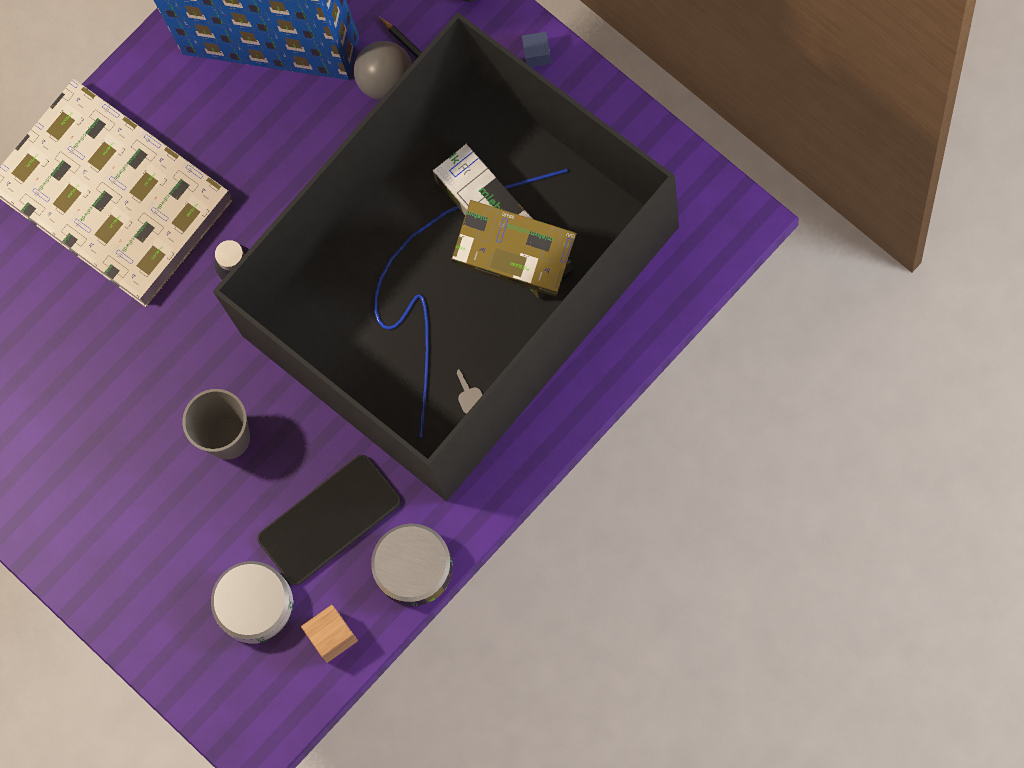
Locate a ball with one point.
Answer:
(380, 67)

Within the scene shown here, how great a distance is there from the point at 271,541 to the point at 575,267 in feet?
1.477

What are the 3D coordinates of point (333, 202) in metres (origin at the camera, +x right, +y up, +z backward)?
(-0.195, 0.198, -2.883)

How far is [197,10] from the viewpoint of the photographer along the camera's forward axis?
288.4cm

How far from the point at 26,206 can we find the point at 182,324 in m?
0.223

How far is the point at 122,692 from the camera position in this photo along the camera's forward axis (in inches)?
143.19

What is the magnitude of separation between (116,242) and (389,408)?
36.1 centimetres

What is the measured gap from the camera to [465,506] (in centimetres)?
286.4

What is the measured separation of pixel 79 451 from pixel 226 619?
0.267 m

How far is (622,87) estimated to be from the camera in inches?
117.12

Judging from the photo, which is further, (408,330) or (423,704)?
(423,704)

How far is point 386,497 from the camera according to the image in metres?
2.865

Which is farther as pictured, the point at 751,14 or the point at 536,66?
the point at 751,14

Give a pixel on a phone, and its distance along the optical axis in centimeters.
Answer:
[329, 519], 286.4 centimeters

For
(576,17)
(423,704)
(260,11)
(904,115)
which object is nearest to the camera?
(260,11)

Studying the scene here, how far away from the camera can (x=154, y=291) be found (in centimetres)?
295.4

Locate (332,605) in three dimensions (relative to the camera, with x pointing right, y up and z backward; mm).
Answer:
(-191, -235, -2807)

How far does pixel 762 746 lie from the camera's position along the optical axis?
354.3 centimetres

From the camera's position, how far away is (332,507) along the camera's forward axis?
286.7cm
